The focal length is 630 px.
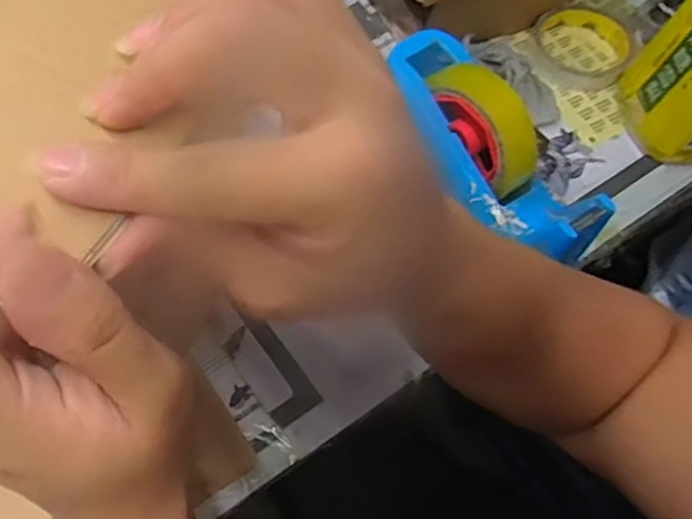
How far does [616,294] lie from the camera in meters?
0.356

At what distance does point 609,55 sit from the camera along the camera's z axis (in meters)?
0.652

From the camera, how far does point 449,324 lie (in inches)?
9.24

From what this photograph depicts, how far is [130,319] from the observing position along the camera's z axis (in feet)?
0.504

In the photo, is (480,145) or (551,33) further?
(551,33)

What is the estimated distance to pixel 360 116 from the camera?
0.169 meters

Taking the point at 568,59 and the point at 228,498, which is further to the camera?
the point at 568,59

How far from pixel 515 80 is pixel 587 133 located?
82 mm

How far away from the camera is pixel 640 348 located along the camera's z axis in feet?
1.115

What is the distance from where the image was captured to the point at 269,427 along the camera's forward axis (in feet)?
1.475

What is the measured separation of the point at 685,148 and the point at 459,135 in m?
0.222

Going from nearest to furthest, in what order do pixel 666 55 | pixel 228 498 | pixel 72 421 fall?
pixel 72 421 < pixel 228 498 < pixel 666 55

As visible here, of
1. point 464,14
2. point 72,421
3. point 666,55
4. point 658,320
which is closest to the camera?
point 72,421

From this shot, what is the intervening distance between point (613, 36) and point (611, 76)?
0.043 meters

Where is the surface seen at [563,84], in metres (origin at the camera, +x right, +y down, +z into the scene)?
(0.189, -0.161, 0.629)

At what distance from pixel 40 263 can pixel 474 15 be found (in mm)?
591

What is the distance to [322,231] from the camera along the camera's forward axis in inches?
6.76

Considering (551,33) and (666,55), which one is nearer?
(666,55)

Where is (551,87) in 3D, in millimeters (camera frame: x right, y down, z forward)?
(178, -158, 626)

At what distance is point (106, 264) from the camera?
0.155 metres

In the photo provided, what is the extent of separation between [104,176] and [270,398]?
333 millimetres

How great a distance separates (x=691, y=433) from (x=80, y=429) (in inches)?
10.37

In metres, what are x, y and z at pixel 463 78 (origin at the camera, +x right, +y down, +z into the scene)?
(0.076, -0.126, 0.462)
